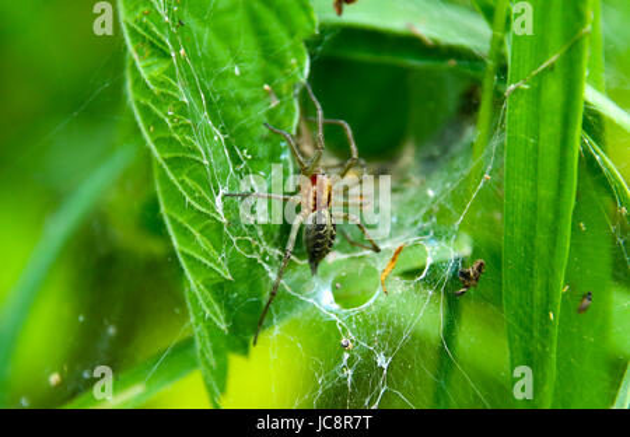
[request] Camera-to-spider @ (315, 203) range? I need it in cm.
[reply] From where the picture was taken, the spider @ (315, 203) is about 7.0 centimeters away.
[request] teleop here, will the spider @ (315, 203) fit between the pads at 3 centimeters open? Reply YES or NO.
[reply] YES.
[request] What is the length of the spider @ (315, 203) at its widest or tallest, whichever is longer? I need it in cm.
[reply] Physically, the spider @ (315, 203) is about 2.6 centimeters in length.
